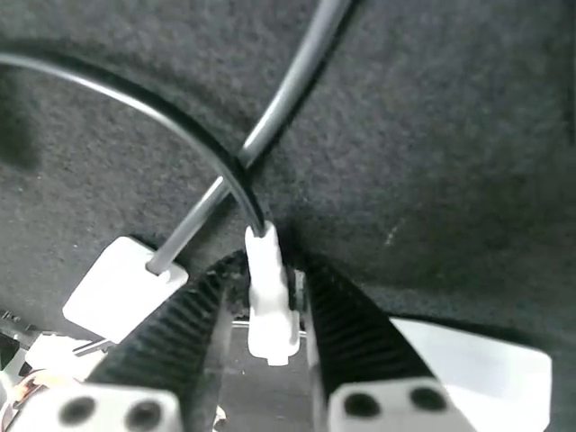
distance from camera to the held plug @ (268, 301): 0.117 metres
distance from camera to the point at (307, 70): 0.078 metres
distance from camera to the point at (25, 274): 0.190 metres
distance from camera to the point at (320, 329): 0.095 metres
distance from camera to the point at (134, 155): 0.109 metres
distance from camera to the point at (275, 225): 0.113 metres
